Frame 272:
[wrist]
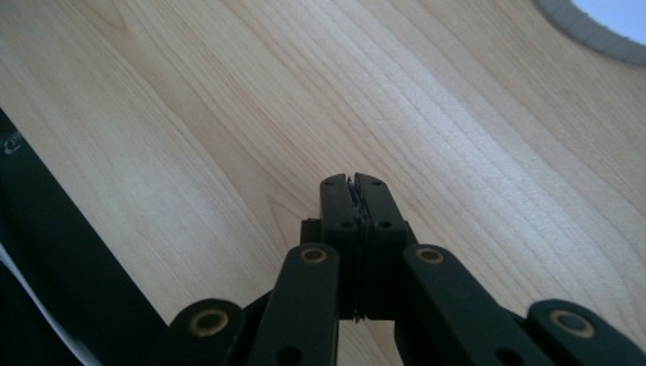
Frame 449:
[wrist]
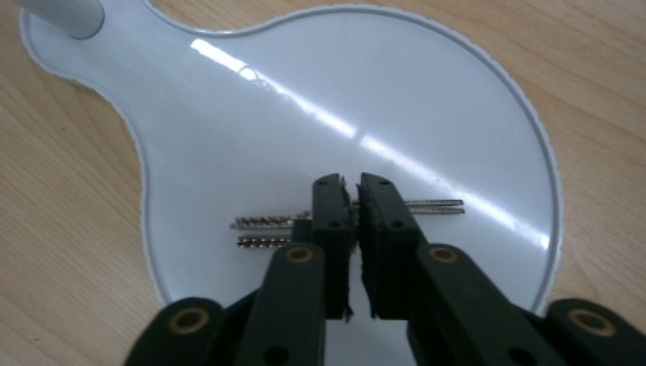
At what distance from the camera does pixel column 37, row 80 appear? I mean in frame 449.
Close to 6.4 in.
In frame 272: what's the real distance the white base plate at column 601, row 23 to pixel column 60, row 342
I'd say 14.1 in.
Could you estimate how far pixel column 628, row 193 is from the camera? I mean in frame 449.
5.3 in from the camera.
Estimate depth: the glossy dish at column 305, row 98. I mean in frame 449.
About 5.5 in from the camera.
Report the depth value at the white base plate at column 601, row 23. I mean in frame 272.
Maybe 5.8 in.
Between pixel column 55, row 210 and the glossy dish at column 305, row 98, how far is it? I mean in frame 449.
5.3 in
